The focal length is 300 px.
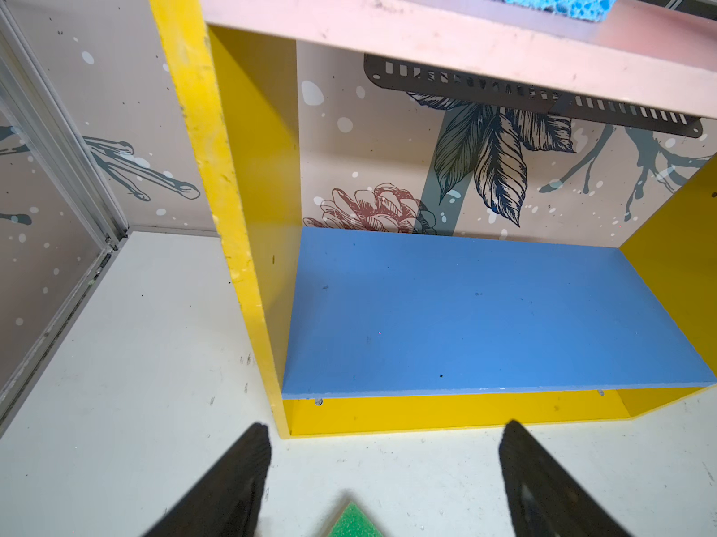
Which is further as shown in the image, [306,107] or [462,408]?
[306,107]

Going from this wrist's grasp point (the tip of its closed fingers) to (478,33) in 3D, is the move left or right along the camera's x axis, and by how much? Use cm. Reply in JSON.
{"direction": "right", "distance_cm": 2.6}

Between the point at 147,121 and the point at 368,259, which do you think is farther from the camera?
the point at 147,121

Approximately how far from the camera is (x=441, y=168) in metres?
0.518

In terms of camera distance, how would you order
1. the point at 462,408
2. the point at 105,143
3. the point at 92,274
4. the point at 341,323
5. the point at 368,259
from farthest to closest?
the point at 92,274
the point at 105,143
the point at 462,408
the point at 368,259
the point at 341,323

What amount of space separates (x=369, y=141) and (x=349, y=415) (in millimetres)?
381

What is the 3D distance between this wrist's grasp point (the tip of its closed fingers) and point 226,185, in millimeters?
97

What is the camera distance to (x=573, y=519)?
5.8 cm

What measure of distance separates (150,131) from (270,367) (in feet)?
1.404

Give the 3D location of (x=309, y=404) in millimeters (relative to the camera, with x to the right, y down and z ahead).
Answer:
(-61, 161, 396)

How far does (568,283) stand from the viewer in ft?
1.274

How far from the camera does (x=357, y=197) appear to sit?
0.559 meters

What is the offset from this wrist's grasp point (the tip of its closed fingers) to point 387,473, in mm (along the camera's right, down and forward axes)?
(29, 181, 272)

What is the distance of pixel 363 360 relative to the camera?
0.980 ft

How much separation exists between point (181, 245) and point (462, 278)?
471 mm

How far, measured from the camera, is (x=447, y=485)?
1.192 ft

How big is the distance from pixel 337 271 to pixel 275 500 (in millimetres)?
243

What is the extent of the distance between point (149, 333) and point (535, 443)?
1.639 feet

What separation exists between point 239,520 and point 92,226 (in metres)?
0.636

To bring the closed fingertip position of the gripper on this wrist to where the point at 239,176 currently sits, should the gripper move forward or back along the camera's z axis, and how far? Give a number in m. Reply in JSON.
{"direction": "forward", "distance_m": 0.021}

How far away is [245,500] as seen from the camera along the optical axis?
8.4cm

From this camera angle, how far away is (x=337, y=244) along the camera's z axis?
38.7 centimetres

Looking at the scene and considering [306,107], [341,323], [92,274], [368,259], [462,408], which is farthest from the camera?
[92,274]

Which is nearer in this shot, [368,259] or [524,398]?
[368,259]

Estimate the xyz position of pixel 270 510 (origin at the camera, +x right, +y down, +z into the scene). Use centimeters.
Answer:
(-9.2, 24.2, 33.9)

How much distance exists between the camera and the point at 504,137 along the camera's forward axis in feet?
1.576

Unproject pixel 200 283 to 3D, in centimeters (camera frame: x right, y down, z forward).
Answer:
(-24.8, 2.2, 50.3)
